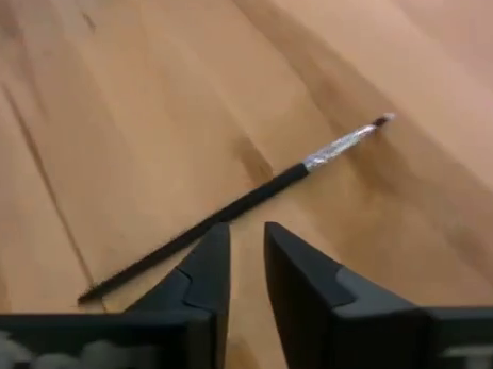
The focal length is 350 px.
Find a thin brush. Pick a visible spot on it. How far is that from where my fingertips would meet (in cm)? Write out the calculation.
Where the fingertips would meet: at (253, 239), depth ≈ 10.9 cm
Thin brush: at (231, 211), depth ≈ 13.8 cm
Ahead = object depth - fingertip depth = 13.8 - 10.9 = 2.9 cm
Right of the fingertips ≈ -0.6 cm
Down from the fingertips ≈ -0.6 cm
Distance = √(ahead² + right² + down²) = √(2.9² + (-0.6)² + (-0.6)²) = 3.0 cm
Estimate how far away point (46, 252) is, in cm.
14.8
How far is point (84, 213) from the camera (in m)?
0.15
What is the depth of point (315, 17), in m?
0.16
